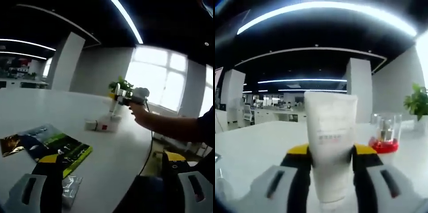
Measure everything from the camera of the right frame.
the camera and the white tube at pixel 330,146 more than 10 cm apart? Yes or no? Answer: No
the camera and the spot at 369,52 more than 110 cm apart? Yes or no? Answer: Yes
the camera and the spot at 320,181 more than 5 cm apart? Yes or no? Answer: Yes
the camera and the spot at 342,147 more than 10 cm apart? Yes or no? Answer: No
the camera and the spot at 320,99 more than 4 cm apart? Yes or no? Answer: Yes
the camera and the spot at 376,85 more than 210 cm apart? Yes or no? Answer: Yes
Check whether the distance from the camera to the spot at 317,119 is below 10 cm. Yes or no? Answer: Yes
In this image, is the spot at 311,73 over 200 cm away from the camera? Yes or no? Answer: Yes
